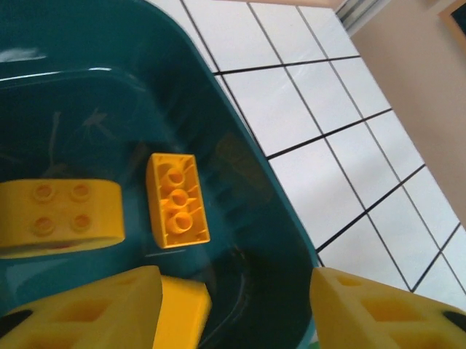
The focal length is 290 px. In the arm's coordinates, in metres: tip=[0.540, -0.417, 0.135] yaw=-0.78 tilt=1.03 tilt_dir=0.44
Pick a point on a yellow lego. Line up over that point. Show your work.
Yellow lego: pixel (178, 222)
Where the gripper would land: (145, 300)
Error right in the image ≈ 0.009 m
Error up in the image ≈ 0.046 m
Image right, in the arm's axes = (cos(yaw), sin(yaw)) = (cos(-0.78), sin(-0.78)) = (0.711, -0.703)
Image up, in the arm's axes = (-sin(yaw), cos(yaw)) = (0.703, 0.711)
Move = error right · image right + error up · image up = 0.009 · (0.711, -0.703) + 0.046 · (0.703, 0.711) = (0.039, 0.026) m
New position = tip + move = (0.540, -0.417) + (0.039, 0.026) = (0.579, -0.391) m
Length of the move = √(0.039² + 0.026²) = 0.047 m
Lined up before the move (within 0.02 m)? 0.047 ≥ 0.02, so no
